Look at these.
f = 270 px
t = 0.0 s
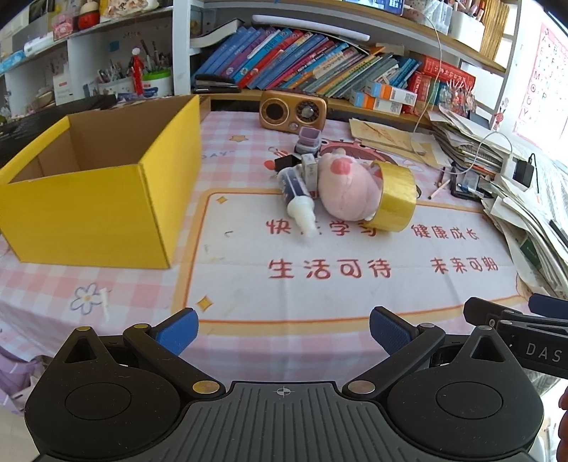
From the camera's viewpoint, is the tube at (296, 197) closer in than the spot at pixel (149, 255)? no
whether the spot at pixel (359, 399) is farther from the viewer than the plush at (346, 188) no
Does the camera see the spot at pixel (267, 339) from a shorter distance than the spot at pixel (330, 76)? yes
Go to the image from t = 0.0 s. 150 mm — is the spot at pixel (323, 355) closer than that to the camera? no
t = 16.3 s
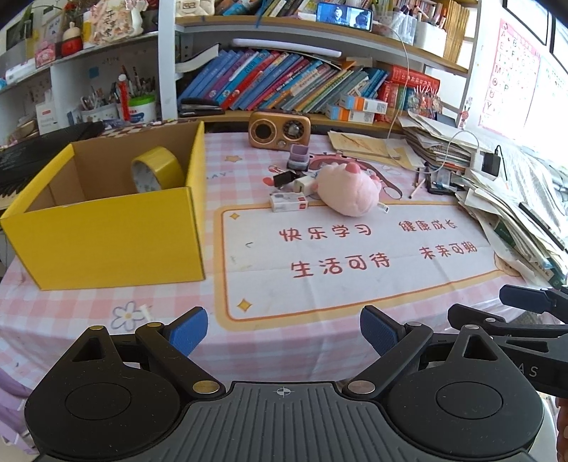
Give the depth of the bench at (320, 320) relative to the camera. It's roughly 259 mm from the lens.
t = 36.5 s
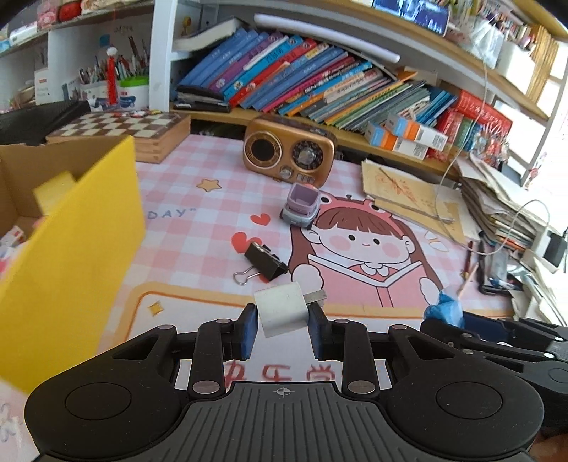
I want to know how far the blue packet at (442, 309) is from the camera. That's 174 mm.
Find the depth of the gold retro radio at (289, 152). Roughly 364 mm.
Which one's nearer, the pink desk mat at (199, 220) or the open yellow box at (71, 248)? I'd say the open yellow box.
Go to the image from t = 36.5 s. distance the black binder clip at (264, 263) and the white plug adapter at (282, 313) 125 mm
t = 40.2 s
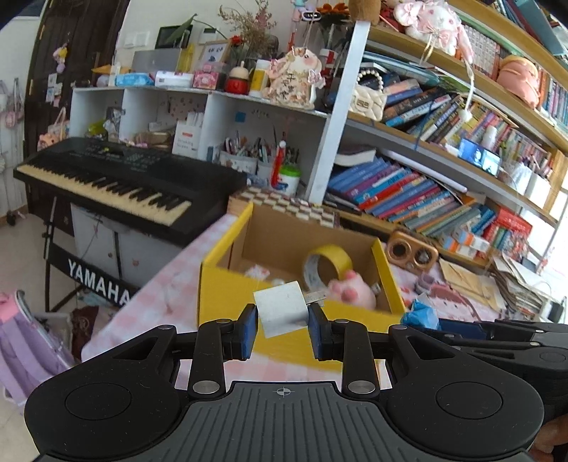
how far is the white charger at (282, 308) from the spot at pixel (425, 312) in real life I get 122 mm.
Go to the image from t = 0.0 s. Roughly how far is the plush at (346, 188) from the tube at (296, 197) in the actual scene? Close to 58 mm.
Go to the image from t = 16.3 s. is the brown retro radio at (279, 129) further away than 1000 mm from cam no
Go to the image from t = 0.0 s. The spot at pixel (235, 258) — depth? Maybe 265 mm.
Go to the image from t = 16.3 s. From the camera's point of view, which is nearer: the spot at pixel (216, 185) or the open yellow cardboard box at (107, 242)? The open yellow cardboard box at (107, 242), it seems.
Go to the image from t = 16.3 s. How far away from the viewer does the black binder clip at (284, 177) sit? Roughly 425 mm.
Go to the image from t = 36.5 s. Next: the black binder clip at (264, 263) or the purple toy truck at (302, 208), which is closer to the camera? The black binder clip is closest.
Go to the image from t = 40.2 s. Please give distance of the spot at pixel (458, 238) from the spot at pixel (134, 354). Just about 909 mm.
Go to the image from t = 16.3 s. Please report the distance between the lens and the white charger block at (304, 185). The white charger block at (304, 185) sits about 411 mm away.
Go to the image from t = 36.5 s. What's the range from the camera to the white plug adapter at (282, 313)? Roughly 137 mm.
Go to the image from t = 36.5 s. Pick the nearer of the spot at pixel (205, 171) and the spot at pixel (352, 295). The spot at pixel (352, 295), it seems.
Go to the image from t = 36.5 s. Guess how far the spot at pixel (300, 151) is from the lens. Somewhere near 351 mm.
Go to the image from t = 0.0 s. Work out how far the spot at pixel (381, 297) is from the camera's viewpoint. Looks like 249 mm.
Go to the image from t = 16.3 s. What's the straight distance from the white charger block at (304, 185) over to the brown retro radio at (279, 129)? Somewhere around 204 mm.
